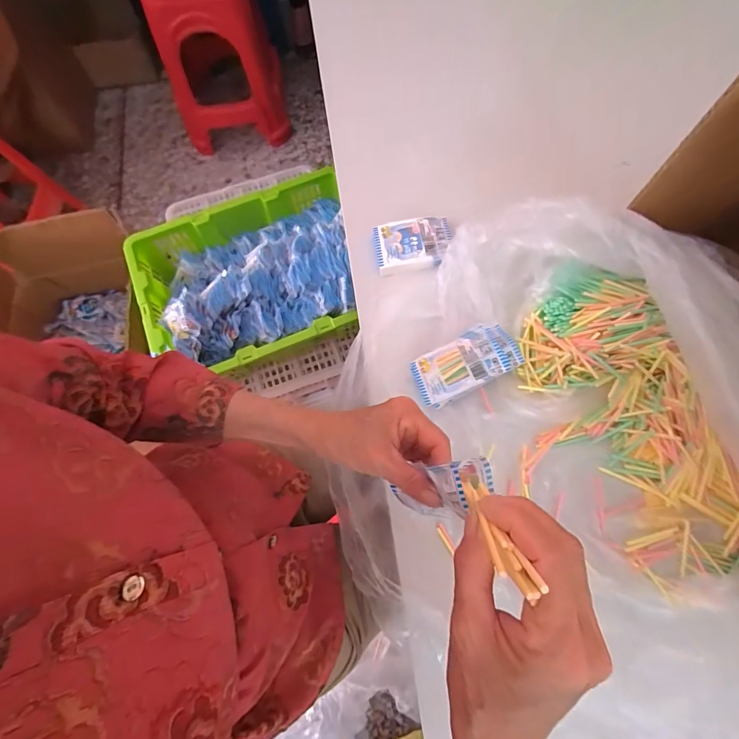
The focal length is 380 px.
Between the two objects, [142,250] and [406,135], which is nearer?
[142,250]

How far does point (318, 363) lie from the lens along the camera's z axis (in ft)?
2.863

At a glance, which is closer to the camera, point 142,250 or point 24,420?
point 24,420

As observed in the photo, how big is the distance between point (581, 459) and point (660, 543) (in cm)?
11.4

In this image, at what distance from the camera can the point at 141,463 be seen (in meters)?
0.272

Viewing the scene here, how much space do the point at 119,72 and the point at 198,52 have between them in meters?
0.328

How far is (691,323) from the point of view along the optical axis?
0.336 m

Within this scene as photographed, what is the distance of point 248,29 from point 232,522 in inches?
55.14

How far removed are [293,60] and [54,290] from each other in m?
1.299

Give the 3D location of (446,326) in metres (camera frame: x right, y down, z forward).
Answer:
(0.098, -0.055, 0.493)

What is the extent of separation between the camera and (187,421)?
1.116 feet

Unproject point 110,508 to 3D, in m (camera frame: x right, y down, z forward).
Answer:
(-0.171, 0.092, 0.248)

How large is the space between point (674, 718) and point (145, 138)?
6.642 feet

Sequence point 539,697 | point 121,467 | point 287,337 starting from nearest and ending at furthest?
point 539,697 < point 121,467 < point 287,337

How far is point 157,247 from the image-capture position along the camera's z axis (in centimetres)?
80.8

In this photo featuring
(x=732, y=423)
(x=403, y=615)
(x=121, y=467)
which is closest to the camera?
(x=121, y=467)

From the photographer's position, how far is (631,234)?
374 mm

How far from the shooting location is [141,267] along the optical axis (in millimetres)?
762

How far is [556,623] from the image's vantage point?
0.540 feet

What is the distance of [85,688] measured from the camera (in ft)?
0.636

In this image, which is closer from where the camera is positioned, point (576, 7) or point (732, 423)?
point (732, 423)

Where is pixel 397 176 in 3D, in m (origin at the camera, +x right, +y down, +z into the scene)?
(0.101, -0.708, 1.405)

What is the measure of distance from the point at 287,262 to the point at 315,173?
0.214 meters
